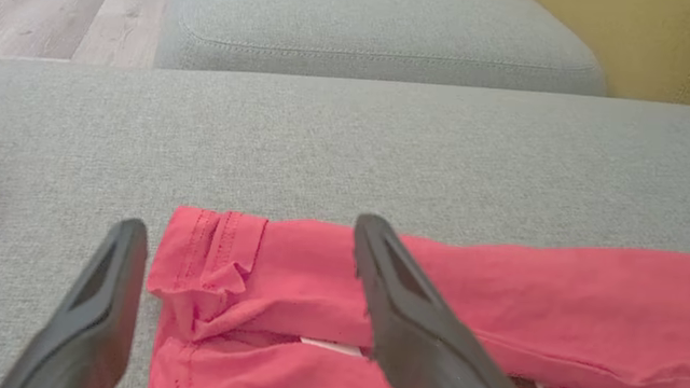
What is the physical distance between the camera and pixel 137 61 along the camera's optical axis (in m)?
1.235

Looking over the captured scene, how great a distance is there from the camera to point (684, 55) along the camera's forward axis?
2.239 feet

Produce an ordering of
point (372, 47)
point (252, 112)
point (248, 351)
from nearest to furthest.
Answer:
point (248, 351) → point (252, 112) → point (372, 47)

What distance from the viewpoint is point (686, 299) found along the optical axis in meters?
0.264

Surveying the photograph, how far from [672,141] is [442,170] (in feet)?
0.695

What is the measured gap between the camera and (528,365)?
221 millimetres

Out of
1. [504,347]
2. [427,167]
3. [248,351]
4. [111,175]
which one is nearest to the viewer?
[248,351]

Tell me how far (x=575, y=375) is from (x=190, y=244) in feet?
0.539

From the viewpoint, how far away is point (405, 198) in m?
0.312

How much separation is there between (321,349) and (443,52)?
51.4cm

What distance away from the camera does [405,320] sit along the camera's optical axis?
0.082 metres

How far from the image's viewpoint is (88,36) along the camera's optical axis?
4.274 feet

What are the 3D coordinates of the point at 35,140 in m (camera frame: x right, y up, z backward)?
(-0.192, 0.033, -0.299)

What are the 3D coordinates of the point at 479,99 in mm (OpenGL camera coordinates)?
(109, 79, -463)

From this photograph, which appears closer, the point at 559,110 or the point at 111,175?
the point at 111,175

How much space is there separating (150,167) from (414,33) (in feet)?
1.438

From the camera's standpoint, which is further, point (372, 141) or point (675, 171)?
point (675, 171)

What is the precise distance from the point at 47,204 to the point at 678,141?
45.1 cm

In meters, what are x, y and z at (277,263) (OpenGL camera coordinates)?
(-0.031, -0.031, -0.236)

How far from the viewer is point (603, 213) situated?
334 mm

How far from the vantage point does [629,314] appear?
0.252m

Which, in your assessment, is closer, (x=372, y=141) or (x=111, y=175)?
(x=111, y=175)
